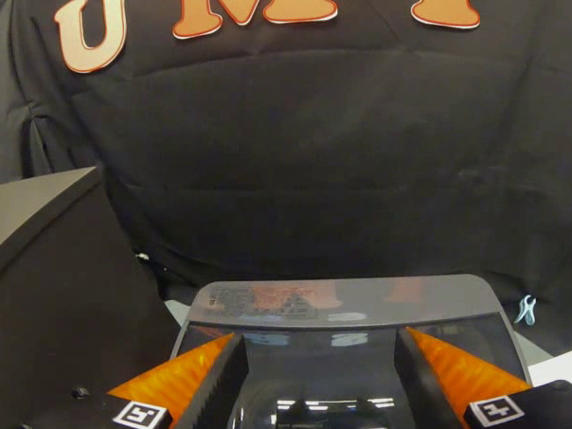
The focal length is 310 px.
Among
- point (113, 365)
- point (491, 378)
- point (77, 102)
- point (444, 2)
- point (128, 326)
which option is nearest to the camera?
point (491, 378)

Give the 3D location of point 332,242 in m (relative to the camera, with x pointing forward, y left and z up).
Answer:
(0.889, -0.135, -0.095)

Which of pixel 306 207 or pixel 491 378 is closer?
pixel 491 378

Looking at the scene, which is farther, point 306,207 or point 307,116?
point 306,207

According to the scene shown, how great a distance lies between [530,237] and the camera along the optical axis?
2.441 feet

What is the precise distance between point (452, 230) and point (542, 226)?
0.310 m

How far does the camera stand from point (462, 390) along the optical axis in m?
0.080

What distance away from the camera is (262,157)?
75.4 centimetres

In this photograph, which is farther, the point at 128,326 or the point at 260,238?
the point at 260,238

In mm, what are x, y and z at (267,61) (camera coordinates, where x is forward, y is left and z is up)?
(599, 49, 381)

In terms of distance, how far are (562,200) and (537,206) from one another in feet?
0.286

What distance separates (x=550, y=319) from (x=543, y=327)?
0.181ft

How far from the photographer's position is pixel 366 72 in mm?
577

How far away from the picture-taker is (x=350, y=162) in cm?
71.4

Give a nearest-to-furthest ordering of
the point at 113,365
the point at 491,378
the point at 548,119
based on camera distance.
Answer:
the point at 491,378
the point at 113,365
the point at 548,119

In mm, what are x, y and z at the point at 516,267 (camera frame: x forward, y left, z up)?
(834, -780, -210)

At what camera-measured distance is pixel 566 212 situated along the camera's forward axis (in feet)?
2.092

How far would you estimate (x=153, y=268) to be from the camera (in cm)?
127.8

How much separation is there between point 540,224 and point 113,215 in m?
1.029

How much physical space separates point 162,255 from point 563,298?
1.597 m

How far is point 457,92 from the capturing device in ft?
1.844

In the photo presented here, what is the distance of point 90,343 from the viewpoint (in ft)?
0.757

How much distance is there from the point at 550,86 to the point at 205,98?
0.853m
